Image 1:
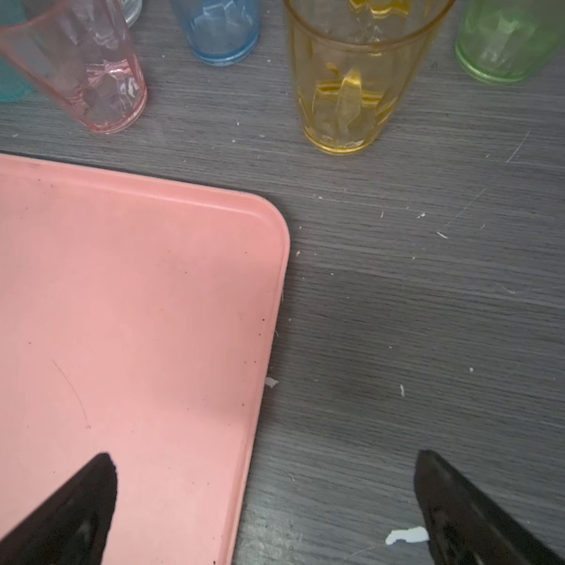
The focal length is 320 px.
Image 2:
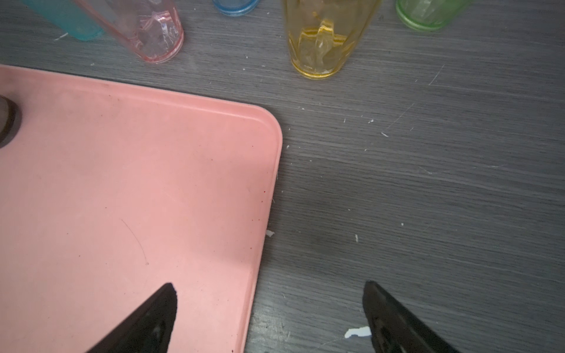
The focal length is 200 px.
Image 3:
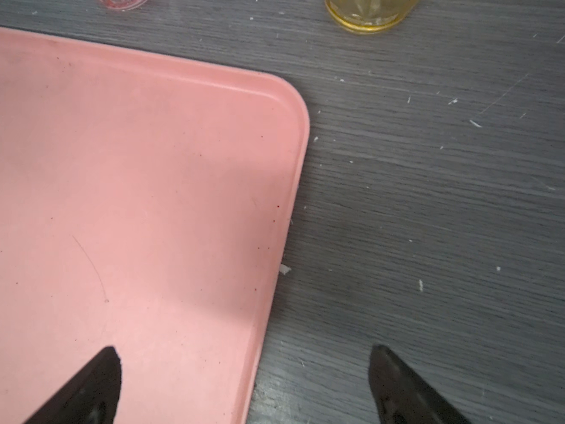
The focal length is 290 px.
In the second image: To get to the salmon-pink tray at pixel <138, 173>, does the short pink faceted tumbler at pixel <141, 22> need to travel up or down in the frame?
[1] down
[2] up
[1]
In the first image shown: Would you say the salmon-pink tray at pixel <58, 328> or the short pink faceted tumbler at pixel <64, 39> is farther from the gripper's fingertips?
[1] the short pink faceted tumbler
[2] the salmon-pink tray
[1]
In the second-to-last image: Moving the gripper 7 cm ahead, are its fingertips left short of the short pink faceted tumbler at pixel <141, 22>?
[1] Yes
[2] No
[1]
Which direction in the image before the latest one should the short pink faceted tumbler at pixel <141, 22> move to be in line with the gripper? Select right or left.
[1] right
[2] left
[1]
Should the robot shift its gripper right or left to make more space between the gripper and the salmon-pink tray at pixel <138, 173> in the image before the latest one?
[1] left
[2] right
[2]
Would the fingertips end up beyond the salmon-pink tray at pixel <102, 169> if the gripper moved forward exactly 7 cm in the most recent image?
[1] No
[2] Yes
[1]
